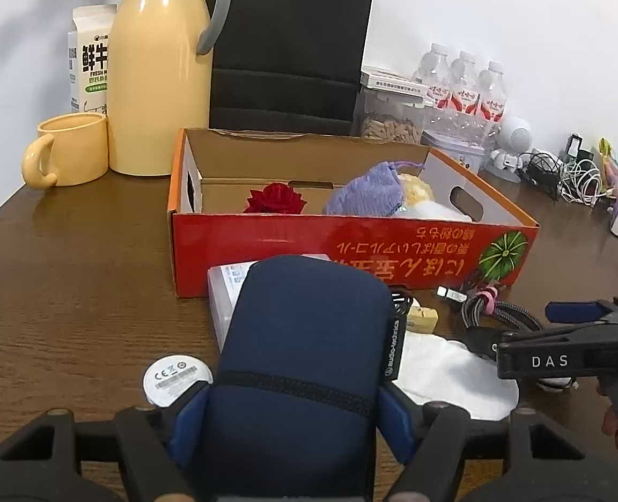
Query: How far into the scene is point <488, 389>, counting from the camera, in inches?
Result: Approximately 9.0in.
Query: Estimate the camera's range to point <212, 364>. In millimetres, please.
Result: Looks like 240mm.
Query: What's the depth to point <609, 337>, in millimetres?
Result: Looks like 177mm.
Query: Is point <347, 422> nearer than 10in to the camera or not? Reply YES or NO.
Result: YES
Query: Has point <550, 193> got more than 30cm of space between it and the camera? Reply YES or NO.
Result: YES
